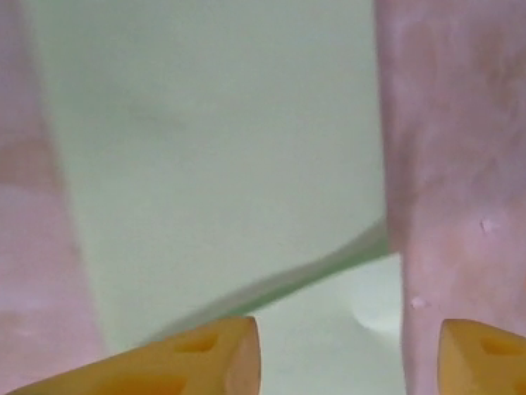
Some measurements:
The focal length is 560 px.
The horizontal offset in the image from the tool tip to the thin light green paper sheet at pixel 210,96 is 3.9 cm to the left.
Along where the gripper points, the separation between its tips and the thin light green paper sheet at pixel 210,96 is 7.7 cm.
